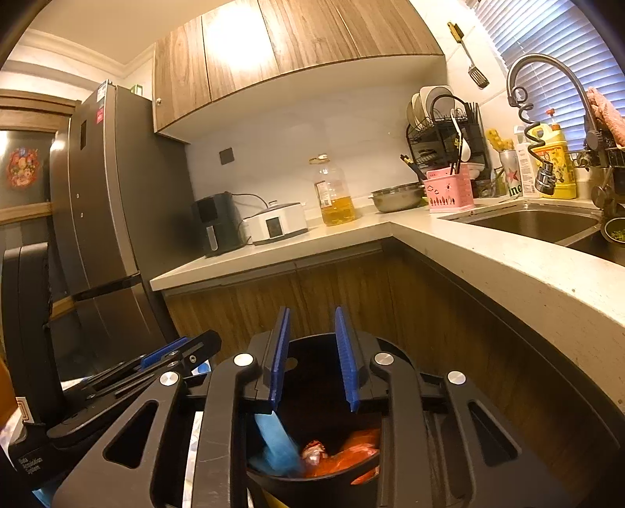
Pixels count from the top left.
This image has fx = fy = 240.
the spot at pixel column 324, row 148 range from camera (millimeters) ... 1238
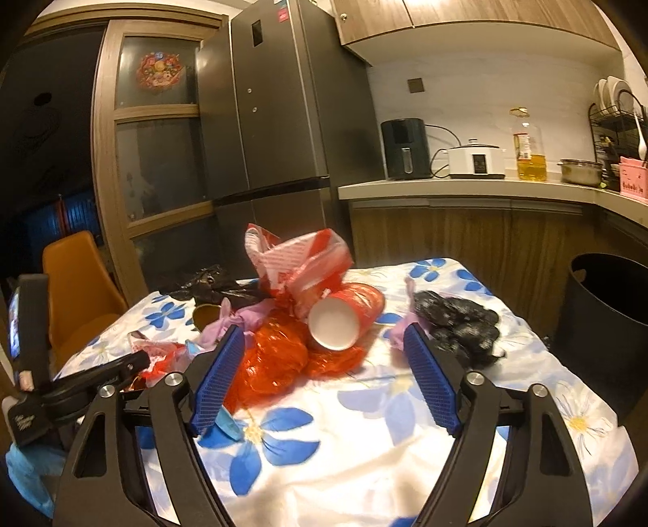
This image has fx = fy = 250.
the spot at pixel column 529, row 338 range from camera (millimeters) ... 208
